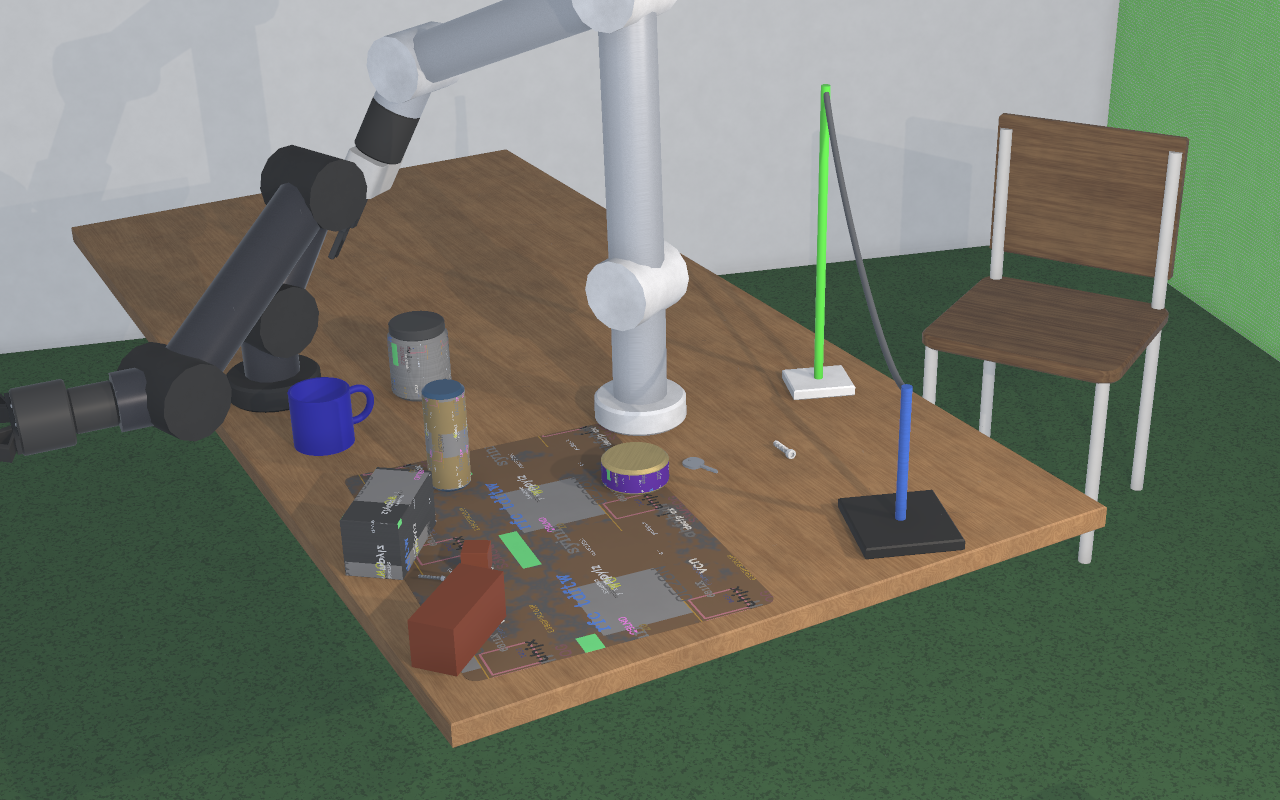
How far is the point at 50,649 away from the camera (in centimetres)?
350.2

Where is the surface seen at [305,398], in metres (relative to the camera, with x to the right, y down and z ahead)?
(-0.444, -0.002, 2.266)

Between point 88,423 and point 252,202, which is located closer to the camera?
point 88,423

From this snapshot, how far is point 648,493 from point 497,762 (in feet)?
3.90

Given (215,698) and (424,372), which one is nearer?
(424,372)

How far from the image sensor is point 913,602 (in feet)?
11.78

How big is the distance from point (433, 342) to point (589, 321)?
0.35 metres

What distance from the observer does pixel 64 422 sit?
6.744ft

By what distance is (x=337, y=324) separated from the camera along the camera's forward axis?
262.5 centimetres

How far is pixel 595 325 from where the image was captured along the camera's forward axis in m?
2.60

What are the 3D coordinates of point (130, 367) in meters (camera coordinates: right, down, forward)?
(-0.633, -0.040, 2.121)

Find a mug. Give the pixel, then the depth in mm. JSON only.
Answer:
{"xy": [325, 415], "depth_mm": 2205}

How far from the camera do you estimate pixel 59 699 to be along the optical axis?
10.967 feet

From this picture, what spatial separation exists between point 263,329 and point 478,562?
551 millimetres

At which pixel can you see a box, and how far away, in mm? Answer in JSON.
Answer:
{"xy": [388, 523], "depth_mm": 1913}

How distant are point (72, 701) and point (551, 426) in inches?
60.71

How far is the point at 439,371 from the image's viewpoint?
7.735 feet

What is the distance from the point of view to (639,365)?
2.24 meters

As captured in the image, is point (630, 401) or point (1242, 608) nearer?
point (630, 401)
